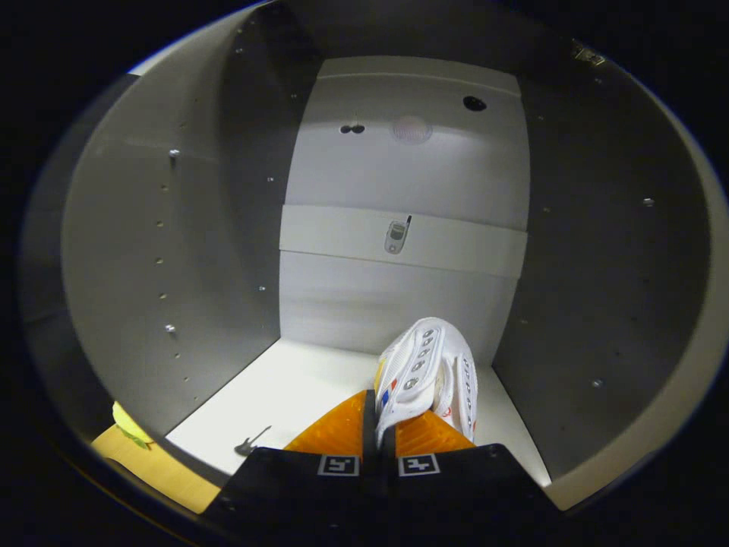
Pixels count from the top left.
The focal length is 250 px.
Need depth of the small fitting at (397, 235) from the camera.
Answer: 32.1 cm.
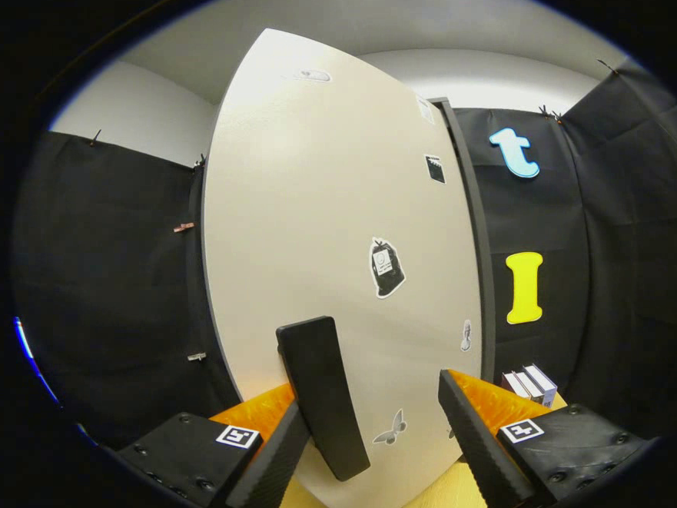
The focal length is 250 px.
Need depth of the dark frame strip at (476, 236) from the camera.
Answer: 31.6 cm.
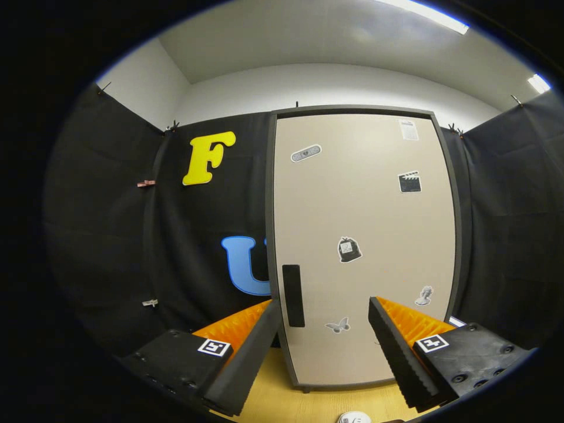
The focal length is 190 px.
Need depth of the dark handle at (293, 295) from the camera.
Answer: 30.0 cm.
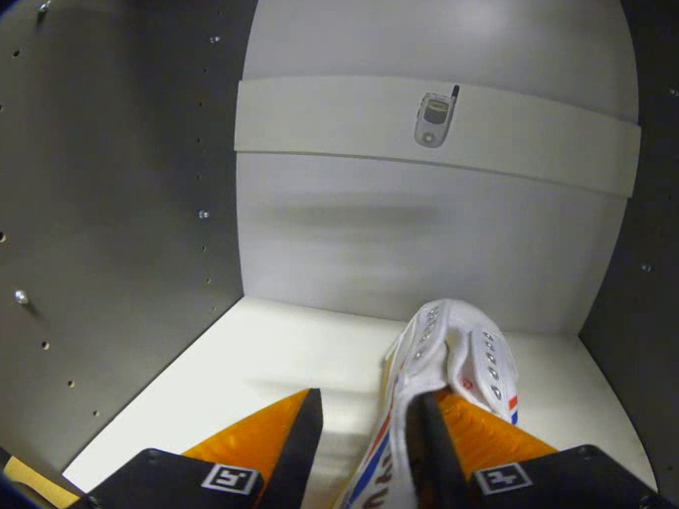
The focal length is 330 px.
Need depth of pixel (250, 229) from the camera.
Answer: 28.9 cm.
